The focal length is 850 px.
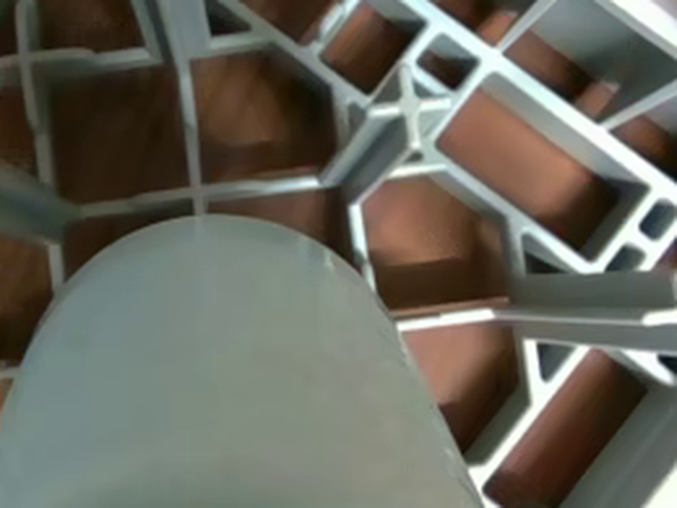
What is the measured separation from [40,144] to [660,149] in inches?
6.11

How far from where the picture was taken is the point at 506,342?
226 mm

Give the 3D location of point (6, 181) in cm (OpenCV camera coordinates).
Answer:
(-6.1, -1.4, 14.9)

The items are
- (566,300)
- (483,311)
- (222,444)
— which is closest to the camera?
(222,444)

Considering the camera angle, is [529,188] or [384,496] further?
[529,188]

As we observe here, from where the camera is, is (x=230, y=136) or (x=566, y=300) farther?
(x=230, y=136)

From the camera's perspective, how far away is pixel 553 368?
0.708ft

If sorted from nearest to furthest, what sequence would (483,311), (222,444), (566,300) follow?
(222,444) < (566,300) < (483,311)

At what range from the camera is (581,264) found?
0.210m

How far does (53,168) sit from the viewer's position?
0.684 ft

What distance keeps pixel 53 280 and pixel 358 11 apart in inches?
4.12

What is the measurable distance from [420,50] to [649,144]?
6.3 centimetres

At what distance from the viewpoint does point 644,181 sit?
21.4cm

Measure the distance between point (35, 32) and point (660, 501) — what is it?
186 millimetres

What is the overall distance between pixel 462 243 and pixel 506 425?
47 millimetres

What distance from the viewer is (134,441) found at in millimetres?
75

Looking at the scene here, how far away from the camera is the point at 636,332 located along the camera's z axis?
0.501 ft

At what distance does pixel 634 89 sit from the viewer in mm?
204

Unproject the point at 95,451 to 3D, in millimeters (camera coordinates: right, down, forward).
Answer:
(-22, 18, 74)

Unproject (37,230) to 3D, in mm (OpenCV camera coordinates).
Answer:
(-67, -5, 181)

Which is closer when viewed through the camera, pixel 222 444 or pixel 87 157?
pixel 222 444

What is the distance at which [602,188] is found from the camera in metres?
0.231
